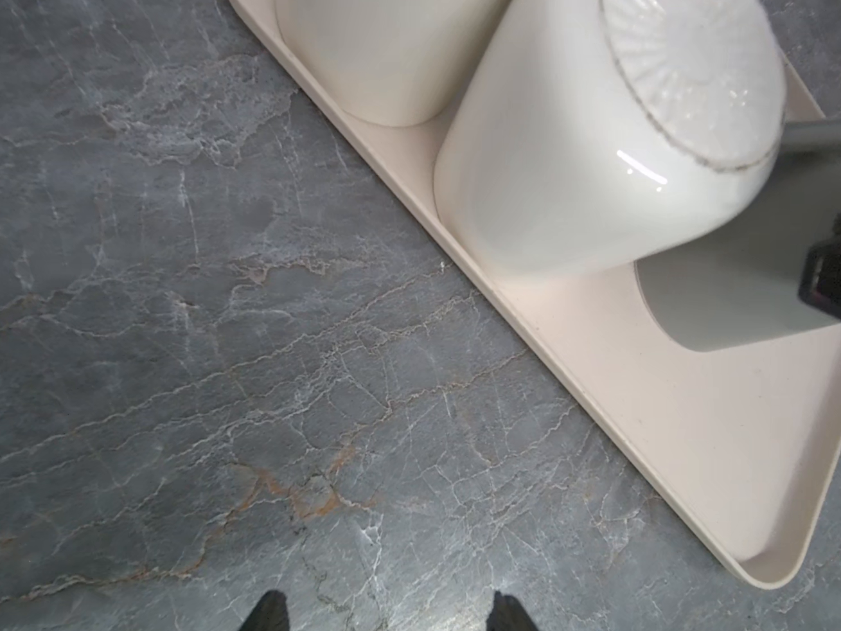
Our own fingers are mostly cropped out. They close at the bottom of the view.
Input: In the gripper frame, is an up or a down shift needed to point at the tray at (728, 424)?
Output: down
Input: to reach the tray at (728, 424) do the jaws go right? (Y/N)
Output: Y
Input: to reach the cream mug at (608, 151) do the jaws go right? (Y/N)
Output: Y
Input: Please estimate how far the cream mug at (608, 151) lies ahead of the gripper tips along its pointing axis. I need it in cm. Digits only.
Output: 6.0
